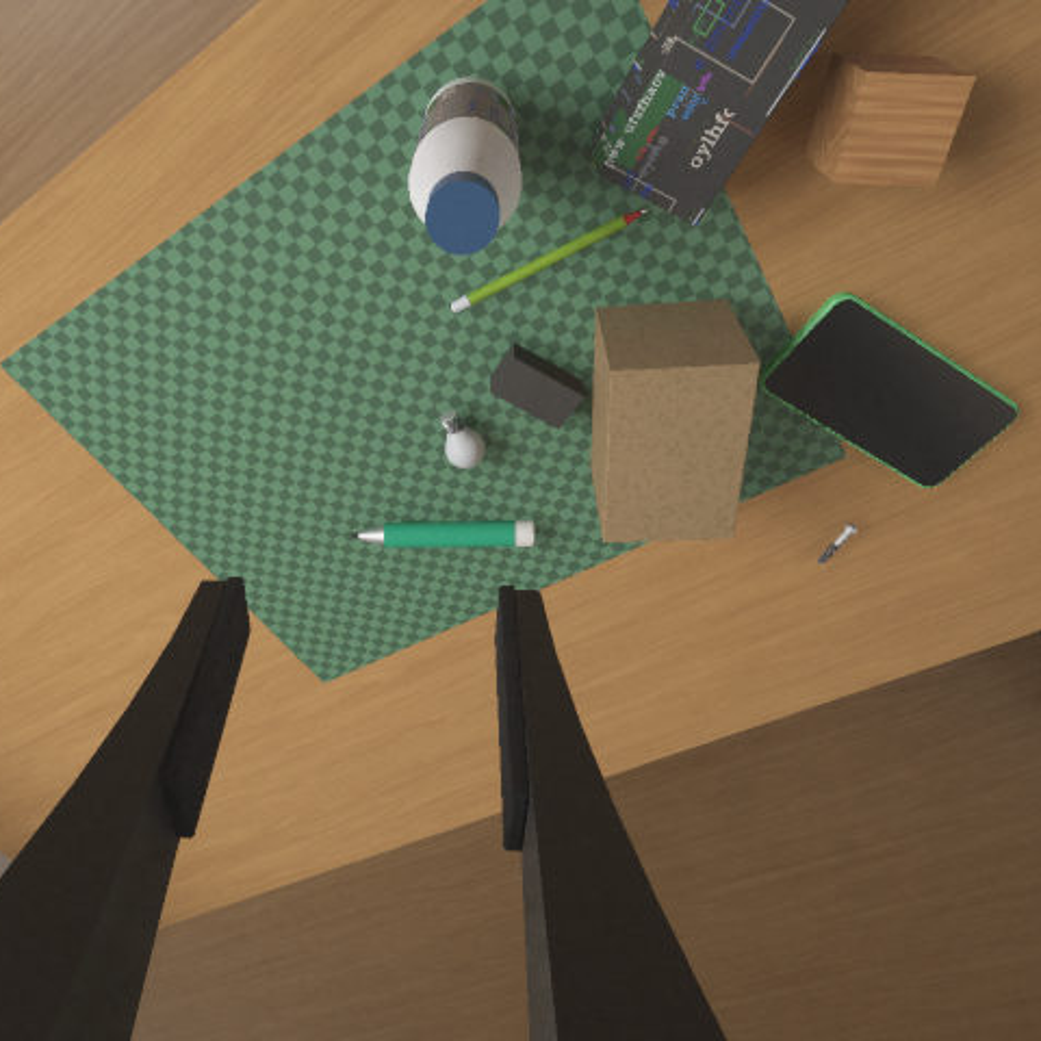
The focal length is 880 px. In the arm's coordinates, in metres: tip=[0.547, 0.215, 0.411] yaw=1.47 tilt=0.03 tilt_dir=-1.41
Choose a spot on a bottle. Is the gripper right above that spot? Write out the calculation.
Bottle: at (467, 165)
Where the gripper would land: (457, 70)
Offset right in the picture ≈ 0.008 m
Offset up in the picture ≈ -0.012 m
Picture right, in the arm's axes = (cos(yaw), sin(yaw)) = (cos(1.47), sin(1.47)) = (0.101, 0.995)
Picture up, in the arm's axes = (-sin(yaw), cos(yaw)) = (-0.995, 0.101)
Move = offset right * picture right + offset up * picture up = 0.008 * (0.101, 0.995) + (-0.012) * (-0.995, 0.101) = (0.013, 0.007) m
New position = tip + move = (0.547, 0.215) + (0.013, 0.007) = (0.560, 0.222) m
Distance to move = sqrt(0.013^2 + 0.007^2) = 0.015 m
Lined up (within 0.02 m)? 0.015 < 0.02, so yes
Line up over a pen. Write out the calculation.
Pen: at (545, 261)
Where the gripper would land: (457, 70)
Offset right in the picture ≈ 0.054 m
Offset up in the picture ≈ -0.096 m
Picture right, in the arm's axes = (cos(yaw), sin(yaw)) = (cos(1.47), sin(1.47)) = (0.101, 0.995)
Picture up, in the arm's axes = (-sin(yaw), cos(yaw)) = (-0.995, 0.101)
Move = offset right * picture right + offset up * picture up = 0.054 * (0.101, 0.995) + (-0.096) * (-0.995, 0.101) = (0.101, 0.044) m
New position = tip + move = (0.547, 0.215) + (0.101, 0.044) = (0.648, 0.259) m
Distance to move = sqrt(0.101^2 + 0.044^2) = 0.110 m
Already lined up (within 0.02 m)? 0.110 >= 0.02, so no
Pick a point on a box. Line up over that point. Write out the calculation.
Box: at (703, 96)
Where the gripper would land: (457, 70)
Offset right in the picture ≈ 0.114 m
Offset up in the picture ≈ 0.002 m
Picture right, in the arm's axes = (cos(yaw), sin(yaw)) = (cos(1.47), sin(1.47)) = (0.101, 0.995)
Picture up, in the arm's axes = (-sin(yaw), cos(yaw)) = (-0.995, 0.101)
Move = offset right * picture right + offset up * picture up = 0.114 * (0.101, 0.995) + 0.002 * (-0.995, 0.101) = (0.010, 0.114) m
New position = tip + move = (0.547, 0.215) + (0.010, 0.114) = (0.557, 0.329) m
Distance to move = sqrt(0.010^2 + 0.114^2) = 0.114 m
Already lined up (within 0.02 m)? 0.114 >= 0.02, so no
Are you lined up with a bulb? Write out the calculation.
Bulb: at (463, 441)
Where the gripper would land: (457, 70)
Offset right in the picture ≈ 0.011 m
Offset up in the picture ≈ -0.211 m
Picture right, in the arm's axes = (cos(yaw), sin(yaw)) = (cos(1.47), sin(1.47)) = (0.101, 0.995)
Picture up, in the arm's axes = (-sin(yaw), cos(yaw)) = (-0.995, 0.101)
Move = offset right * picture right + offset up * picture up = 0.011 * (0.101, 0.995) + (-0.211) * (-0.995, 0.101) = (0.211, -0.010) m
New position = tip + move = (0.547, 0.215) + (0.211, -0.010) = (0.758, 0.205) m
Distance to move = sqrt(0.211^2 + (-0.010)^2) = 0.211 m
Lined up (within 0.02 m)? 0.211 >= 0.02, so no
